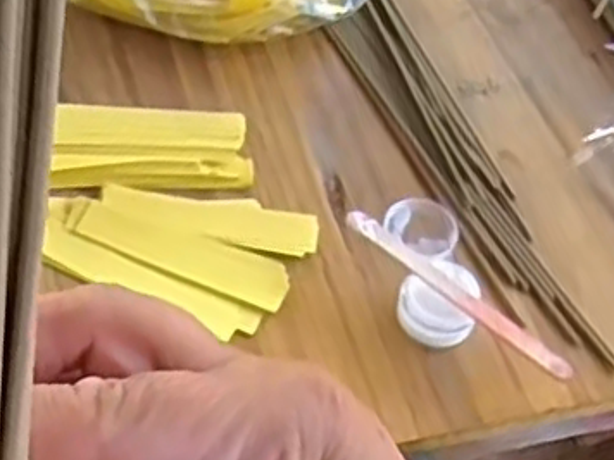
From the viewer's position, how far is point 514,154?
57.3 cm

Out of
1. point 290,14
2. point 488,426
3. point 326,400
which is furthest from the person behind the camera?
point 290,14

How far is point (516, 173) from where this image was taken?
0.56 metres

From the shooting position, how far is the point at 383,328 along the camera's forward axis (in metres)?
0.50

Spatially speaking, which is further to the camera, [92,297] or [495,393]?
[495,393]

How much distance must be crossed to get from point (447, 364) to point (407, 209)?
0.283 ft

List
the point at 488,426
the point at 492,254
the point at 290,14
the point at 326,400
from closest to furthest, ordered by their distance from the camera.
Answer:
the point at 326,400, the point at 488,426, the point at 492,254, the point at 290,14

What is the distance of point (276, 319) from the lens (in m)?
0.49

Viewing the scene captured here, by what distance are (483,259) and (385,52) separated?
0.15 metres

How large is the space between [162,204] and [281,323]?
0.09 metres

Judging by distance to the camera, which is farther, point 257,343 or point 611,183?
point 611,183

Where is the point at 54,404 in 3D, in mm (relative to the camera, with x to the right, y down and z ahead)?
(-44, 30, 174)

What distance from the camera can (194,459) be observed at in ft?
0.59

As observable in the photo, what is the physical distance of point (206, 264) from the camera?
0.51 m

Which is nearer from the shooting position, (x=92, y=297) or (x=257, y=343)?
(x=92, y=297)

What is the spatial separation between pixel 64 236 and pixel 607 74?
33.7 cm

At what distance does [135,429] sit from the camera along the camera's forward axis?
17.5cm

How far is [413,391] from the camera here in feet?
1.57

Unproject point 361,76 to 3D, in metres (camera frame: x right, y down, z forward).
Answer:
(0.032, -0.091, 0.597)

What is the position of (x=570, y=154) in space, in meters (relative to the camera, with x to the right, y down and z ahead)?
(0.146, -0.043, 0.575)

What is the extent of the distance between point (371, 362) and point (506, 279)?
0.09 m

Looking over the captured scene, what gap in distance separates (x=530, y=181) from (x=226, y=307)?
0.19 meters

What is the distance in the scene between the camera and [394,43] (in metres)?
0.62
